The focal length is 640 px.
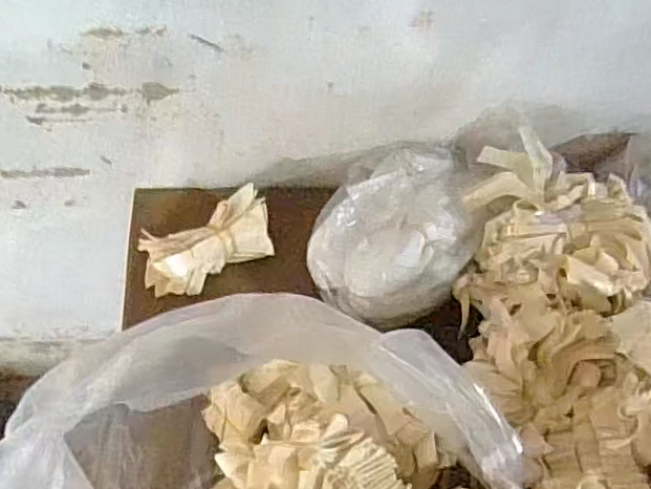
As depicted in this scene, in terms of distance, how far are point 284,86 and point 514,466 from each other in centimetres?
47.9

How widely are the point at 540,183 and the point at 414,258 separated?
186mm

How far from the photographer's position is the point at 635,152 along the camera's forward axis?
835mm

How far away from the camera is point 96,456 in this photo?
0.685 metres

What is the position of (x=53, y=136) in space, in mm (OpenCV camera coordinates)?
(-336, -133, 793)

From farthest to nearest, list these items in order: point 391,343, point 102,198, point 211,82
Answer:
point 102,198, point 211,82, point 391,343

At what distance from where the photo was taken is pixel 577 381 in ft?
2.276

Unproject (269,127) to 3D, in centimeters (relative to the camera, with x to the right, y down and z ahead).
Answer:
(-7.0, -14.8, 81.1)

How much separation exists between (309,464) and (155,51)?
1.511ft

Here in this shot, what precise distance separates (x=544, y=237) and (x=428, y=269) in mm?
138

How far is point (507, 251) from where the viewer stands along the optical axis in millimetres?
746

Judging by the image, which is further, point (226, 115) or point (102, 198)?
point (102, 198)

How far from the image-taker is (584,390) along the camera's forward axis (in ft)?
2.192

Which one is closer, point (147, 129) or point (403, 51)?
point (403, 51)

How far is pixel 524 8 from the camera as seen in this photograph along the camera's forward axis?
697 millimetres

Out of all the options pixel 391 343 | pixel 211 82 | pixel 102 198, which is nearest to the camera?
pixel 391 343

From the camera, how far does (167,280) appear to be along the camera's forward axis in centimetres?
79.8

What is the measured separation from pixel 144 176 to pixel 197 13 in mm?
283

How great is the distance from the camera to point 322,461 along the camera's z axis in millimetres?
580

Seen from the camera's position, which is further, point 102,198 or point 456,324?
point 102,198

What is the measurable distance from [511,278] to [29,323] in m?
0.922

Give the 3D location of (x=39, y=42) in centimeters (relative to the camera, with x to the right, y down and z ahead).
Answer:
(-30.3, -21.4, 67.7)

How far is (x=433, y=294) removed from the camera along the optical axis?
761mm
